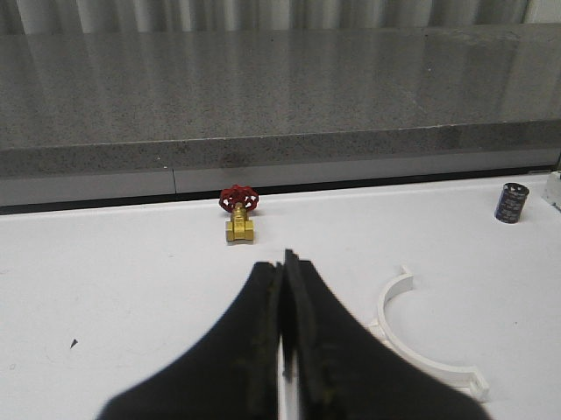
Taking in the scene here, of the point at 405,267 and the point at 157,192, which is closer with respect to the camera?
the point at 405,267

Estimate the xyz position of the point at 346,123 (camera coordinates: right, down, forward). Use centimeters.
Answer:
(9.1, -9.3, 59.8)

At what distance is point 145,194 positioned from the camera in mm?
608

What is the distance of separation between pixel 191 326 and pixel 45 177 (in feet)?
1.000

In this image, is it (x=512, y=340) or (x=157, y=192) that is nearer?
(x=512, y=340)

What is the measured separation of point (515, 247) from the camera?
0.520 metres

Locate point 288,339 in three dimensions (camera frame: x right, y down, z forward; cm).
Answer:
(0.2, 3.6, 10.5)

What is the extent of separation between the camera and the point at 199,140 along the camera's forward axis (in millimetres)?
559

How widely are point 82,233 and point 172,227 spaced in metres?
0.111

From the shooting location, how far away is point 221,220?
0.572 meters

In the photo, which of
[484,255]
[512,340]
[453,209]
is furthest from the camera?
[453,209]

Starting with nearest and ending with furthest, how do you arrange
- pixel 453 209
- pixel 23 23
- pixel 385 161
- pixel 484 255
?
pixel 484 255, pixel 453 209, pixel 385 161, pixel 23 23

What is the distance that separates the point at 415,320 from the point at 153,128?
0.406 meters

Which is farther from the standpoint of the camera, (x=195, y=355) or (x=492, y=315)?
(x=492, y=315)

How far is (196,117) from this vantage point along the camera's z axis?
61.9 centimetres

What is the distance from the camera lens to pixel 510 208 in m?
0.548

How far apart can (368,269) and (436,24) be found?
0.893 metres

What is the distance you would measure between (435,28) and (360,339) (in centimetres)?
116.4

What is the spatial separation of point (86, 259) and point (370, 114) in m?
0.422

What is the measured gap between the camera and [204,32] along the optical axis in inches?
42.06

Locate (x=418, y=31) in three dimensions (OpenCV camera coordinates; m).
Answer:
(0.338, -0.394, 1.066)

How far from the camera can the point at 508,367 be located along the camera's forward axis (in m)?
0.385

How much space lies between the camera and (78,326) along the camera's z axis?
424 mm
